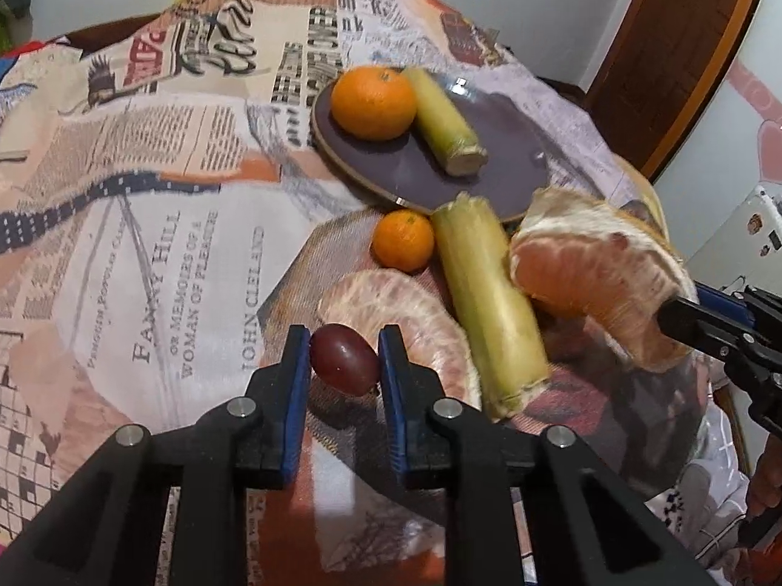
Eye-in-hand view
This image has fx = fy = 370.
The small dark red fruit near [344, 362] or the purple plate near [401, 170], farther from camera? Looks like the purple plate.
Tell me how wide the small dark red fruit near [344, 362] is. Something like 1.8 centimetres.
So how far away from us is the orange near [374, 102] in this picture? Its depth is about 24.2 centimetres.
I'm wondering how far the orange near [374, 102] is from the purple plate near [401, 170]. Around 5.1 centimetres, point to point.
